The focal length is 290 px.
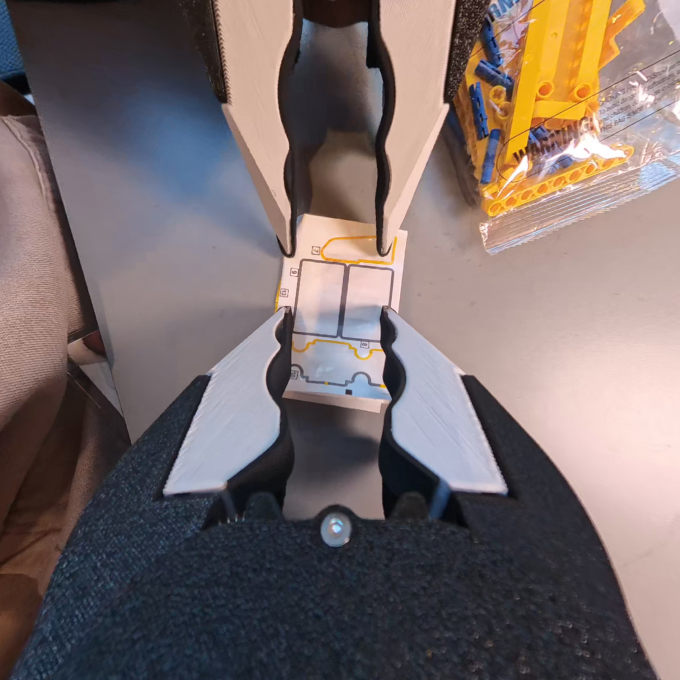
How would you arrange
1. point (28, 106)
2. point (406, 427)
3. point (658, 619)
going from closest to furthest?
point (406, 427), point (658, 619), point (28, 106)

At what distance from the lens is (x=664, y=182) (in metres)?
0.14

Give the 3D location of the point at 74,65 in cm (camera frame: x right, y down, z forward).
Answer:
(-15.3, -15.9, 16.8)

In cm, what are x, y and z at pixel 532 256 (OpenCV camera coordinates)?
(10.6, -4.6, 16.0)

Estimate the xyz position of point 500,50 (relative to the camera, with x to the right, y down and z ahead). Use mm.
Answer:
(75, -134, 135)

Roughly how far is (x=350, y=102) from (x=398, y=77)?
0.08 meters

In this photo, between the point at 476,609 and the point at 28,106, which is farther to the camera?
the point at 28,106

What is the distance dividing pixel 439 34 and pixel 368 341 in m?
0.12

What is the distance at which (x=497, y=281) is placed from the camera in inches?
6.24

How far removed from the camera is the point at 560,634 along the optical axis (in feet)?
0.13

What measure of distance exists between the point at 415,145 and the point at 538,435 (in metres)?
0.15

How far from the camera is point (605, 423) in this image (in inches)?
5.96

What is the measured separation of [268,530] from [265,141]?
12.9cm

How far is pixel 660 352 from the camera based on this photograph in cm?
15.5

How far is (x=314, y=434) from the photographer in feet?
0.49

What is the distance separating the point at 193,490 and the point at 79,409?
139 mm

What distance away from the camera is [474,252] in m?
0.16

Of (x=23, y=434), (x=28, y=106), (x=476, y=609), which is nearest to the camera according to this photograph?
(x=476, y=609)

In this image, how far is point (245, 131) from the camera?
0.11 meters

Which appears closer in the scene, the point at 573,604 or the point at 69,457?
the point at 573,604

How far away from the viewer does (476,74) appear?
0.460 feet

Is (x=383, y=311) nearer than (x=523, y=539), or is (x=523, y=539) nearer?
(x=523, y=539)

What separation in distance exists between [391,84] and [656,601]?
264 mm
